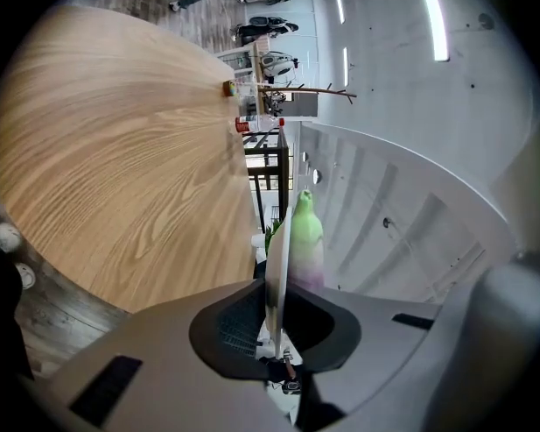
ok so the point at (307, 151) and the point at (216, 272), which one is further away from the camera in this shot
the point at (307, 151)
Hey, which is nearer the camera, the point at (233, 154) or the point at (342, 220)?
the point at (233, 154)
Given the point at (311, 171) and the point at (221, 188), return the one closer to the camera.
the point at (221, 188)
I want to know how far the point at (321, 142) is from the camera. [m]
6.10 meters
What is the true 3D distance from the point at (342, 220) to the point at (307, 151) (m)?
3.93 meters
